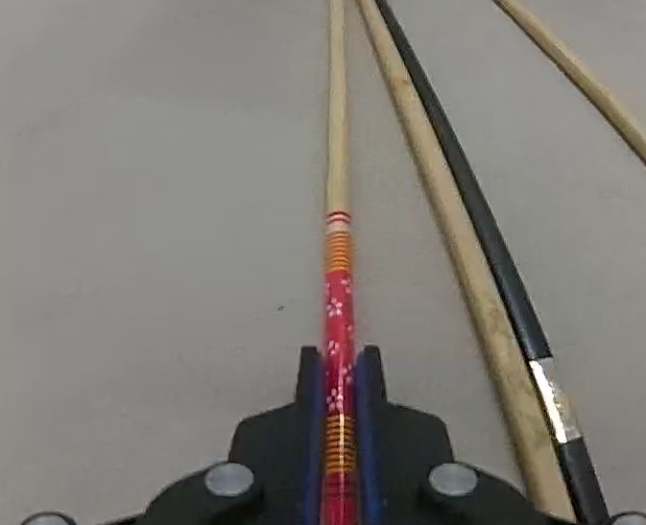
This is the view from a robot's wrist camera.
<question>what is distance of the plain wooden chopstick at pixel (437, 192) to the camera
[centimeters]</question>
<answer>Somewhere near 15.3 centimeters.</answer>
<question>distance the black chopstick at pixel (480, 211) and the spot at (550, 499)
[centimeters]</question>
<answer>approx 7.6 centimeters</answer>
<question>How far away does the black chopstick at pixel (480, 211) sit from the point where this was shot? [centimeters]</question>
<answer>Estimated at 15.0 centimeters.</answer>
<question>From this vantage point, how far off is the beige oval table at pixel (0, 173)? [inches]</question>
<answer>Roughly 6.3 inches from the viewpoint.</answer>
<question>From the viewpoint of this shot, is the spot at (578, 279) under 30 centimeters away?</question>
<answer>yes</answer>
